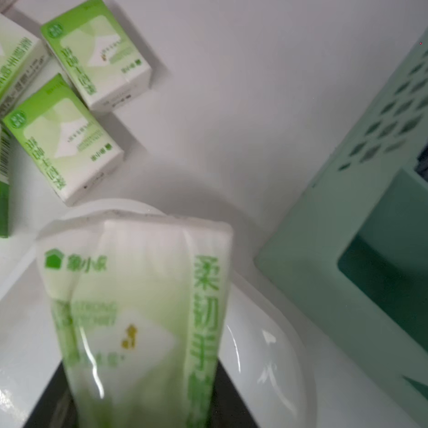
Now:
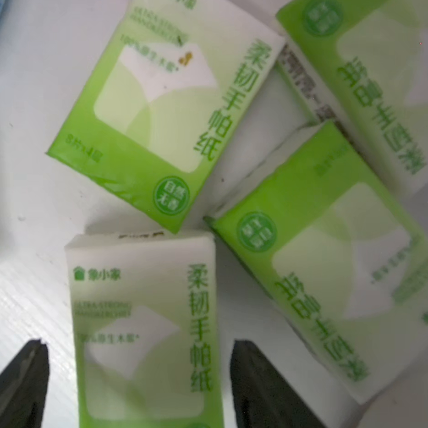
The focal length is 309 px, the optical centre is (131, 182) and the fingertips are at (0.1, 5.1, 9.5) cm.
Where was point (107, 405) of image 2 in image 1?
out of view
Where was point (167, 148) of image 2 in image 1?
out of view
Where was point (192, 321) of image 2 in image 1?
out of view
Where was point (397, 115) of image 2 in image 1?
[84, 70]
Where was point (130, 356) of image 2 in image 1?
out of view
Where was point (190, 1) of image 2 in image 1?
out of view
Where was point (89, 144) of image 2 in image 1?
out of view
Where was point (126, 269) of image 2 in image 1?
out of view
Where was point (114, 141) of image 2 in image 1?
out of view
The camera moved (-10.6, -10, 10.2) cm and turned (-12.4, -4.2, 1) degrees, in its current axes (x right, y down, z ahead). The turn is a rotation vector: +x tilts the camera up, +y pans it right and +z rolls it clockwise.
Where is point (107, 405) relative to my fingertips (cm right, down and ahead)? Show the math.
Same point in image 1: out of view, so can't triangulate
Depth ≈ 9.2 cm
Right of the camera ≈ -0.7 cm
Down from the camera ≈ 6.2 cm
From the fingertips = (right, down, depth) - fingertips = (-0.7, 6.2, 9.2) - (0.1, 5.1, 9.5) = (-0.8, 1.1, -0.3) cm
Would closing now pinch that exact spot? yes
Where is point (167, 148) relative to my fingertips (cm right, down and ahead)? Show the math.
Same point in image 1: out of view, so can't triangulate
Depth ≈ 10.3 cm
Right of the camera = (x - centre x) × depth / focal length = (167 - 131) × 10.3 / 309 = 1.2 cm
Down from the camera = (y - centre y) × depth / focal length = (148 - 182) × 10.3 / 309 = -1.1 cm
From the fingertips = (right, down, depth) - fingertips = (1.2, -1.1, 10.3) - (0.1, 5.1, 9.5) = (1.1, -6.2, 0.8) cm
Would closing now pinch that exact spot? no
